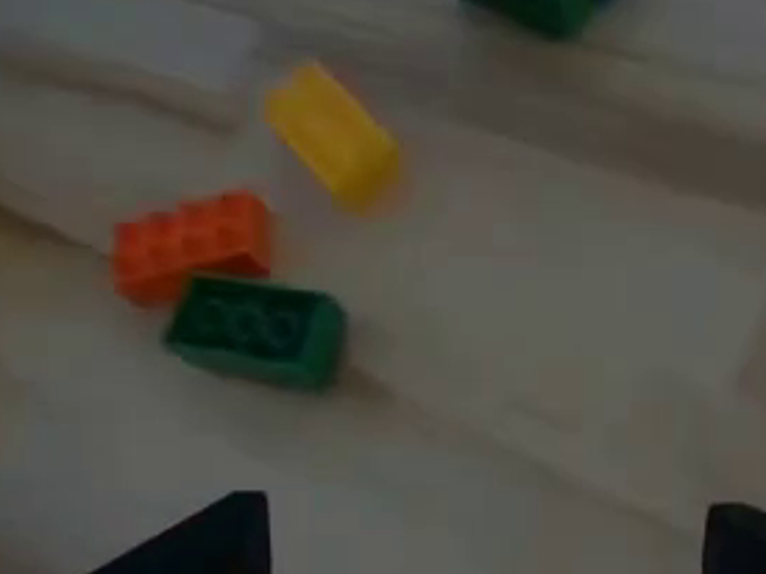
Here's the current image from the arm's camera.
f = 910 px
<question>Which side of the photo is the small orange block at (210, 238) on, left or right?</question>
<answer>left</answer>
<question>Want the green block at (257, 330) farther from the image centre? Push it from which side, right or left?</question>
<answer>right</answer>
